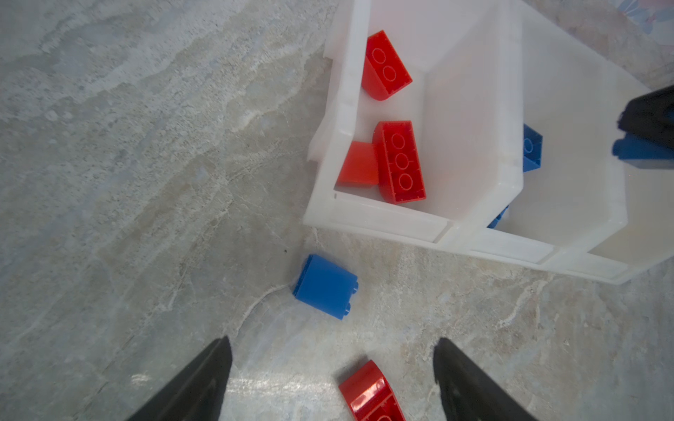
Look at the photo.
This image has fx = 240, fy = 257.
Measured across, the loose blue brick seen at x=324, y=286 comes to 0.040 m.
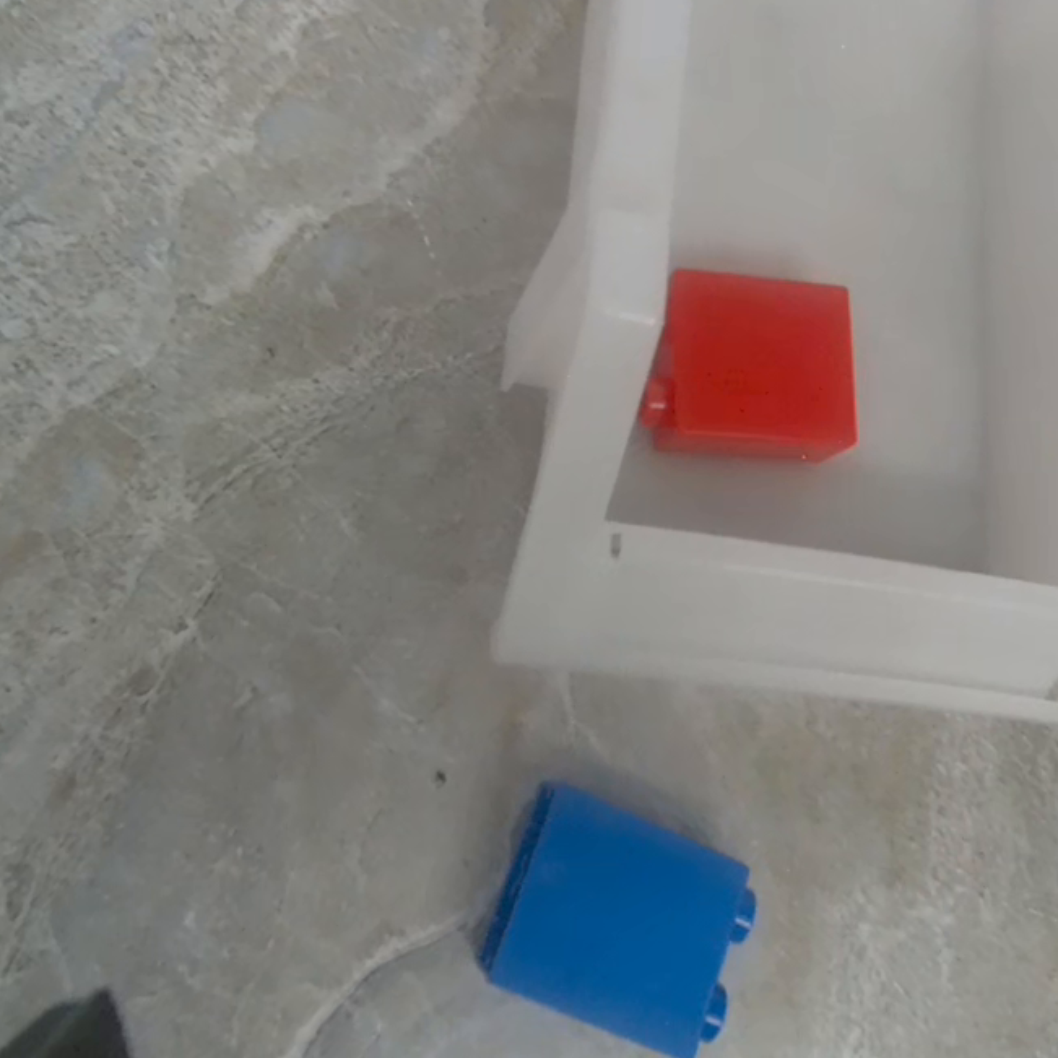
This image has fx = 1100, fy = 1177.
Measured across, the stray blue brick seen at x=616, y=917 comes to 0.040 m.
